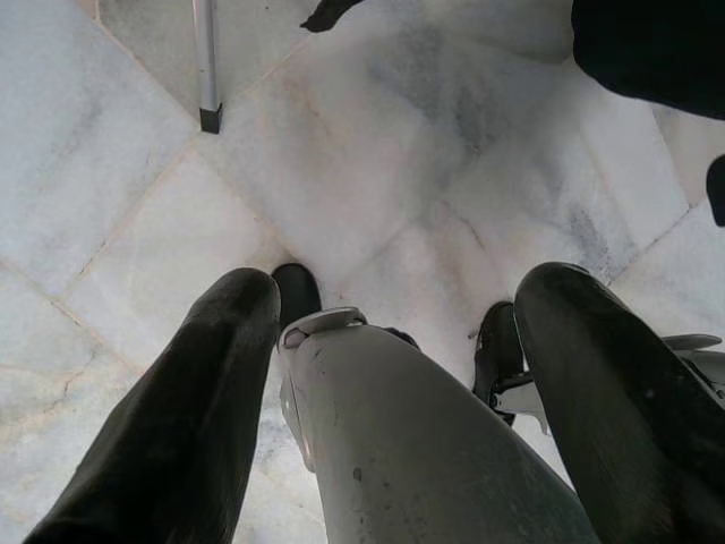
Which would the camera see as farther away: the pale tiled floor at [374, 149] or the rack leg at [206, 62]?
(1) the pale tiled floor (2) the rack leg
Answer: 1
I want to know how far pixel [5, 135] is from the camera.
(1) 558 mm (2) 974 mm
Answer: 1
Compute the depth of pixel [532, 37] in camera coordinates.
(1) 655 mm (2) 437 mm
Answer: 1
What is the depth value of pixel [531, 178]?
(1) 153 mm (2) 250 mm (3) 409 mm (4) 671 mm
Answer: 4
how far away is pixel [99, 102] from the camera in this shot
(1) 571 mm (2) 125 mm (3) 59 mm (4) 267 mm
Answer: 1
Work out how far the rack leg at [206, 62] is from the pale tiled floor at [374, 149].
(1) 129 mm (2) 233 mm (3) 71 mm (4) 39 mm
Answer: 2
